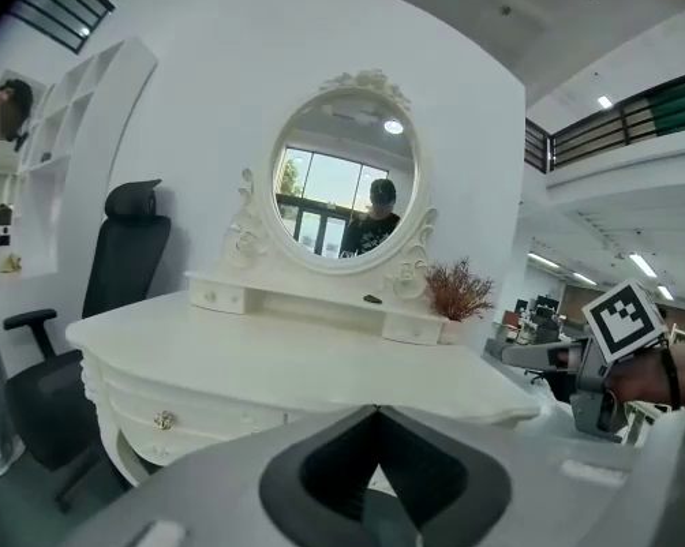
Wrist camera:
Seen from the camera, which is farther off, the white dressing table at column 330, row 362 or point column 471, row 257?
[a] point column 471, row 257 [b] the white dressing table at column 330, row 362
[a] point column 471, row 257
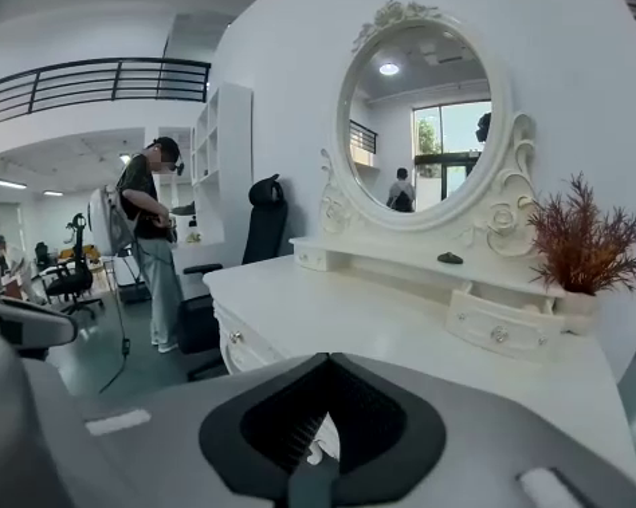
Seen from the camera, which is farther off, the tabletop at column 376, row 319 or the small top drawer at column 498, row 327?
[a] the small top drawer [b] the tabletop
[b] the tabletop
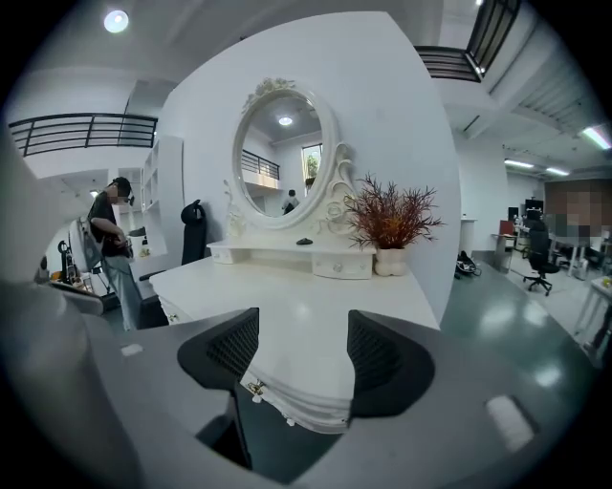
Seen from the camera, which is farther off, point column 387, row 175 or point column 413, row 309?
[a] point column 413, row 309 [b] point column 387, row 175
[b] point column 387, row 175
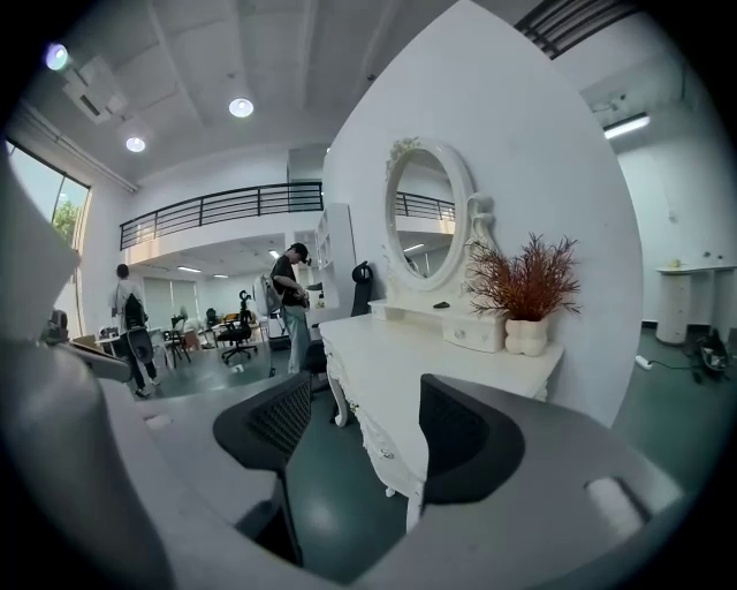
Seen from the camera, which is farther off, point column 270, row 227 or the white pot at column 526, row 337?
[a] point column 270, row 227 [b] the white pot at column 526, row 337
[a] point column 270, row 227
